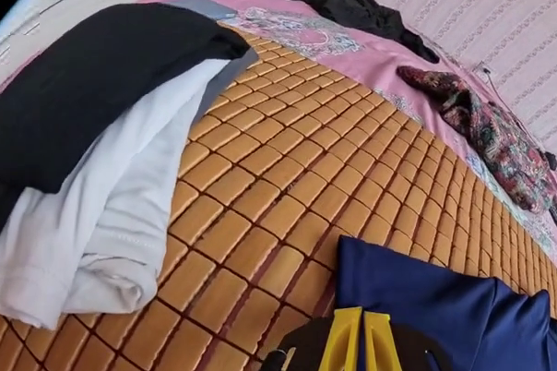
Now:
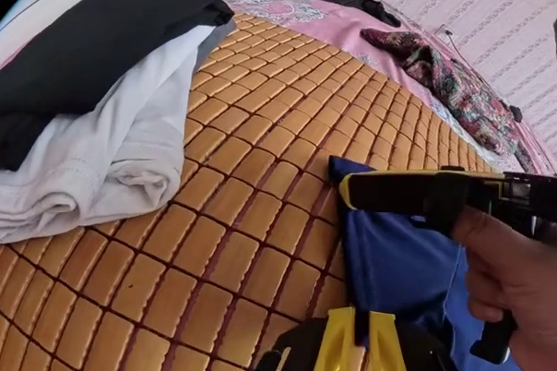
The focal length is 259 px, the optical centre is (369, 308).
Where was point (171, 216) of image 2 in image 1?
[154, 313]
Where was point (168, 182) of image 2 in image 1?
[142, 290]
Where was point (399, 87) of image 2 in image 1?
[434, 137]
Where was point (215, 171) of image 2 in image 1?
[205, 257]
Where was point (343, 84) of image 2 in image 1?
[371, 135]
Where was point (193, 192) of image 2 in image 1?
[179, 286]
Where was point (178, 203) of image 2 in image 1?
[162, 300]
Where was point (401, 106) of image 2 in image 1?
[434, 163]
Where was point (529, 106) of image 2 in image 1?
out of view
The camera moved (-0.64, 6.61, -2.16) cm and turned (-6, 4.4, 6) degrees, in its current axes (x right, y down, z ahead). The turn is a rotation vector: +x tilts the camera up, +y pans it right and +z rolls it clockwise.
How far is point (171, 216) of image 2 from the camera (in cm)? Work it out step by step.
Match in image 1: (154, 313)
Lens distortion: too large to triangulate
Estimated depth ≈ 13.4 cm
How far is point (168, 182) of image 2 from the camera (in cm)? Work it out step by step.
Match in image 1: (142, 290)
Lens distortion: too large to triangulate
Estimated depth ≈ 11.3 cm
